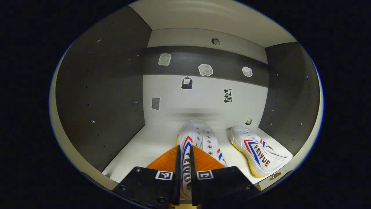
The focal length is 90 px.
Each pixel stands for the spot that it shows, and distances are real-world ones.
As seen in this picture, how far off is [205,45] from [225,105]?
10.62 inches

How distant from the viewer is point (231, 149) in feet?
0.692

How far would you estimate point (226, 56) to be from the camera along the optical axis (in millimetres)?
273

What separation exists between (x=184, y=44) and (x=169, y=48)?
57 mm

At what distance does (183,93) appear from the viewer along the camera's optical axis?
32.6 cm

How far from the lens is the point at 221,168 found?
6.9 cm

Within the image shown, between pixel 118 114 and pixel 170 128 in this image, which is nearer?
pixel 118 114

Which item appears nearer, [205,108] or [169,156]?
[169,156]

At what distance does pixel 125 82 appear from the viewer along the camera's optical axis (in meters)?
0.185

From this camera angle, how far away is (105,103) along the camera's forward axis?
0.418 ft

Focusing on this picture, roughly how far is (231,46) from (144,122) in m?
0.484

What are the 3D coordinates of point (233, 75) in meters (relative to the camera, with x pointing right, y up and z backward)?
(0.180, 0.132, -0.296)

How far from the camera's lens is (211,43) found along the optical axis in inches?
10.26

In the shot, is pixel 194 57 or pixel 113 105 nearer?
pixel 113 105

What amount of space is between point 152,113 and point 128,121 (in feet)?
0.467

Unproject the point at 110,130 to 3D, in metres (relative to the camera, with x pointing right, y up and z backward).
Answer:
(-0.154, -0.055, -0.136)

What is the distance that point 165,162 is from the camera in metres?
0.089
